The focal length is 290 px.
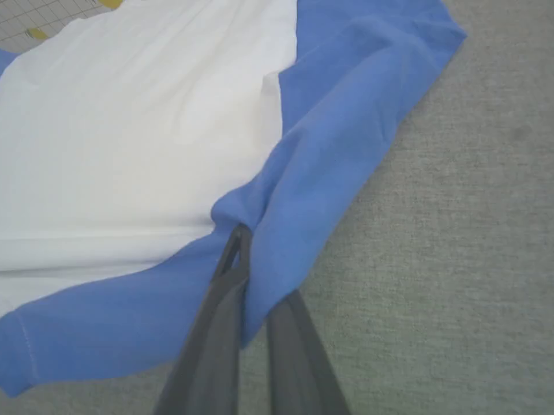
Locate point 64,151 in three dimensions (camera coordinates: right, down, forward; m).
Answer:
(-0.170, -0.045, 0.209)

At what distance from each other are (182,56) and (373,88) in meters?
0.17

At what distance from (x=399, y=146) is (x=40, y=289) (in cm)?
21.9

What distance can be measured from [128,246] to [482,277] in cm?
16.9

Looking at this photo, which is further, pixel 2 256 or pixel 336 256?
pixel 2 256

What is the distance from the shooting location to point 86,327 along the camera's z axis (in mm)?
133

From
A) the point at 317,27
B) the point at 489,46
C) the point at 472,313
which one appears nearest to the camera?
the point at 472,313

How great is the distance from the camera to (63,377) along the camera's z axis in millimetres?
133

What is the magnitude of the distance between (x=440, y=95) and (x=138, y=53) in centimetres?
24.7

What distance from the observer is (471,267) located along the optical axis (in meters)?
0.13

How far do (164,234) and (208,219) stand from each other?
0.091 feet

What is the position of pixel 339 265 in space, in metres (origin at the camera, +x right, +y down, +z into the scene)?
(0.028, 0.027, 0.136)

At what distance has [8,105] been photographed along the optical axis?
0.853 ft

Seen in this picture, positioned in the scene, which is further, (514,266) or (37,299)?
(37,299)

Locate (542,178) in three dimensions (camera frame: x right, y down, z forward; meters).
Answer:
(0.117, -0.013, 0.137)

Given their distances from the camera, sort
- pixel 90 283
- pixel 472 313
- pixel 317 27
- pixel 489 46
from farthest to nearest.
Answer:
pixel 317 27, pixel 489 46, pixel 90 283, pixel 472 313

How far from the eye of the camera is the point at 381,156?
146 mm

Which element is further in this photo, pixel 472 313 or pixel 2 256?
pixel 2 256

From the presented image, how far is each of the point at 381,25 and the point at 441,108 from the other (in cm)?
5.7

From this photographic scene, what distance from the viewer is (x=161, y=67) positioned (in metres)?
0.23

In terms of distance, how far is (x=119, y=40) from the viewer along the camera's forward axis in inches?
10.57

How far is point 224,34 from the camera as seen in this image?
0.23 metres

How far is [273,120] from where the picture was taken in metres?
0.18
